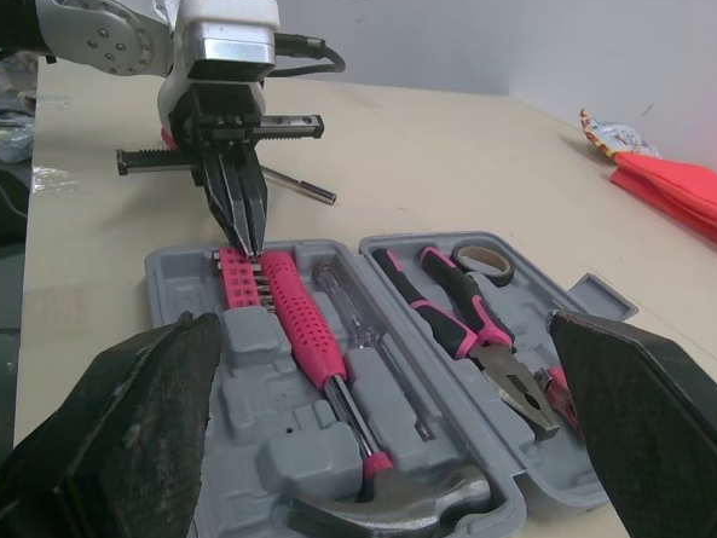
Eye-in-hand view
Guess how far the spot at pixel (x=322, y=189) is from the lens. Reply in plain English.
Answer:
Its depth is about 385 millimeters.
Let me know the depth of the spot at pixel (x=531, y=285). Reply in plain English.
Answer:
Roughly 313 millimeters.
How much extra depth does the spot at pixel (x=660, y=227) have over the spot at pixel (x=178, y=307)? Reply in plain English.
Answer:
It's 264 millimeters deeper.
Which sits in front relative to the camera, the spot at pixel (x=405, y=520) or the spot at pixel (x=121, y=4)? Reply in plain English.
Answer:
Going with the spot at pixel (x=405, y=520).
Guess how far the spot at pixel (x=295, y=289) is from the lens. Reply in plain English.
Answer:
Around 253 millimeters.
